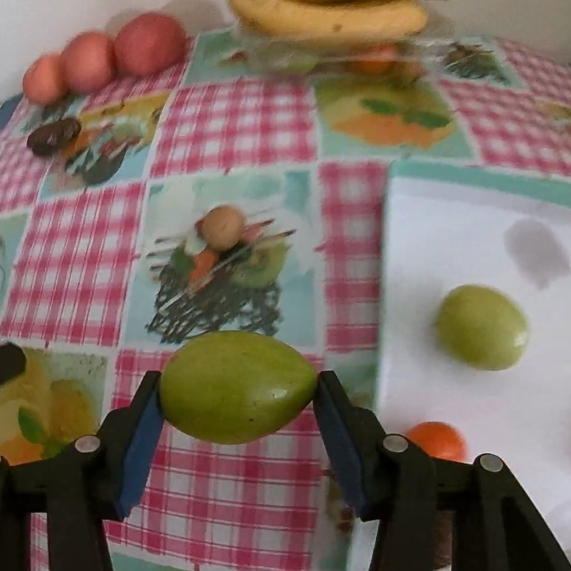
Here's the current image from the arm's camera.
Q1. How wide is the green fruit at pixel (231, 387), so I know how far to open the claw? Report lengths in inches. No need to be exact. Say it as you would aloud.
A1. Two inches

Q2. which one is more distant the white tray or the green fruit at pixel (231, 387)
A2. The white tray

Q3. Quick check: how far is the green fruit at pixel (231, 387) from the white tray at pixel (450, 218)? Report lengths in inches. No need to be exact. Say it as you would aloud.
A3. Seven inches

